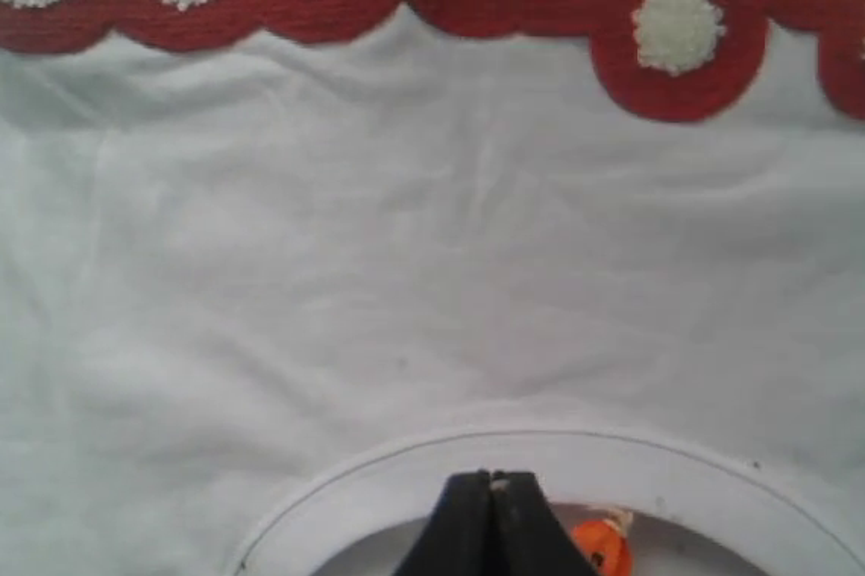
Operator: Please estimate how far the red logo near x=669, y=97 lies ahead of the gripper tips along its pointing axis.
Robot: ~8.2 cm.
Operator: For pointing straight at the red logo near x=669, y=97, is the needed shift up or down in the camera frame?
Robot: Up.
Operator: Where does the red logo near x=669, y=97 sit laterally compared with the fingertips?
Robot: Right: 4.2 cm.
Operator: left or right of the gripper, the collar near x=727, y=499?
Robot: Right.
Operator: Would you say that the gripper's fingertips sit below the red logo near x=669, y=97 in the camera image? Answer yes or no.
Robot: Yes.
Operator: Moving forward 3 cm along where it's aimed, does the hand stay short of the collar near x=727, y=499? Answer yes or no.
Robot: Yes.
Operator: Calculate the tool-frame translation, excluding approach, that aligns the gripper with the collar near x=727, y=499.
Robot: Right: 5.8 cm / down: 3.1 cm.
